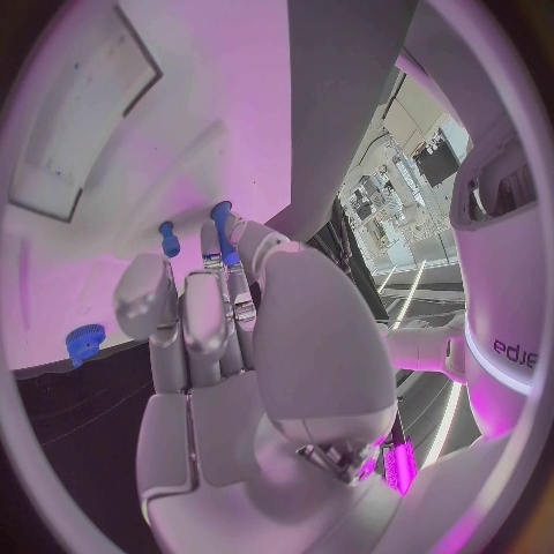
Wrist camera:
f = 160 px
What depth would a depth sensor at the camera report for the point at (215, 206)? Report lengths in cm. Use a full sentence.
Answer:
The distance from the camera to the point at (215, 206) is 12.8 cm.
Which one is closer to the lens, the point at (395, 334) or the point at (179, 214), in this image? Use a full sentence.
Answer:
Out of the point at (395, 334) and the point at (179, 214), closest to the camera is the point at (179, 214).
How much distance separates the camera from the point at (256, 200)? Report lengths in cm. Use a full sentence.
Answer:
From the viewpoint of this photo, the point at (256, 200) is 16.9 cm away.
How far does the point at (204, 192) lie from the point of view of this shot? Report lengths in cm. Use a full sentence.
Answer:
From the viewpoint of this photo, the point at (204, 192) is 10.9 cm away.
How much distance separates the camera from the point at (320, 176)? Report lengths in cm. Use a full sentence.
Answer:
The camera is separated from the point at (320, 176) by 21.9 cm.
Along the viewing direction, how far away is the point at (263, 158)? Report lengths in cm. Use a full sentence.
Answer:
Looking through the camera, the point at (263, 158) is about 12.2 cm away.
